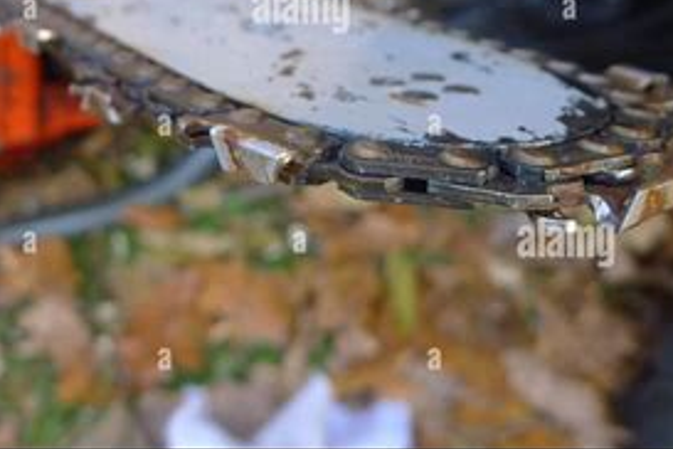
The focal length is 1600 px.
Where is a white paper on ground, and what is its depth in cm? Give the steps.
Position in the image: (297, 423)
Endpoints: (166, 428), (412, 425)
Size in the image = √((412 − 166)² + (428 − 425)²) = 246 px
Physical size ≈ 12.0 cm
Depth = focal length × physical size ÷ size in the image = 1600 × 12.0 ÷ 246 = 78.0 cm
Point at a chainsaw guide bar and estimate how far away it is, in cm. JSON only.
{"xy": [306, 80], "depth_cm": 53.4}
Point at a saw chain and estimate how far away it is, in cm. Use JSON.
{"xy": [321, 154], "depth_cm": 48.3}
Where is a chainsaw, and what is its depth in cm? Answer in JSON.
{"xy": [200, 50], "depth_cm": 56.9}
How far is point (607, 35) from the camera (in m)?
0.954
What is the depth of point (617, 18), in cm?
95.1
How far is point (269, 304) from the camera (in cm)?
84.4
